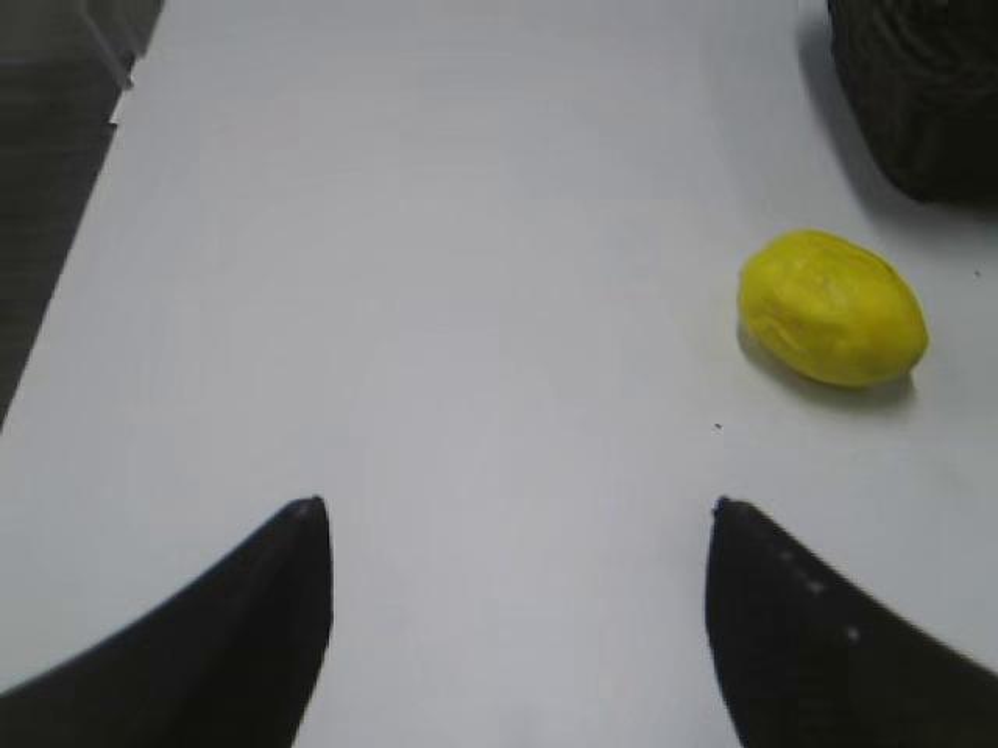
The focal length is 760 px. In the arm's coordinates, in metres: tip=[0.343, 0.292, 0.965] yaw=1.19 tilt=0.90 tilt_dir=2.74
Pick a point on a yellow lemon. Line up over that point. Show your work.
Yellow lemon: at (822, 303)
Going straight down, the gripper lands at: (494, 712)
Error right in the image ≈ 0.140 m
Error up in the image ≈ 0.156 m
Image right, in the arm's axes = (cos(yaw), sin(yaw)) = (cos(1.19), sin(1.19)) = (0.372, 0.928)
Image up, in the arm's axes = (-sin(yaw), cos(yaw)) = (-0.928, 0.372)
Move = error right * image right + error up * image up = 0.140 * (0.372, 0.928) + 0.156 * (-0.928, 0.372) = (-0.093, 0.188) m
Goal = tip + move = (0.343, 0.292) + (-0.093, 0.188) = (0.250, 0.480) m
Distance to move = sqrt((-0.093)^2 + 0.188^2) = 0.210 m
Lined up to begin with (within 0.02 m)? 0.210 >= 0.02, so no
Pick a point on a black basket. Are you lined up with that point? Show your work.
Black basket: at (916, 61)
Going straight down, the gripper lands at: (494, 712)
Error right in the image ≈ 0.192 m
Error up in the image ≈ 0.269 m
Image right, in the arm's axes = (cos(yaw), sin(yaw)) = (cos(1.19), sin(1.19)) = (0.372, 0.928)
Image up, in the arm's axes = (-sin(yaw), cos(yaw)) = (-0.928, 0.372)
Move = error right * image right + error up * image up = 0.192 * (0.372, 0.928) + 0.269 * (-0.928, 0.372) = (-0.178, 0.278) m
Goal = tip + move = (0.343, 0.292) + (-0.178, 0.278) = (0.165, 0.570) m
Distance to move = sqrt((-0.178)^2 + 0.278^2) = 0.330 m
Lined up (within 0.02 m)? 0.330 >= 0.02, so no
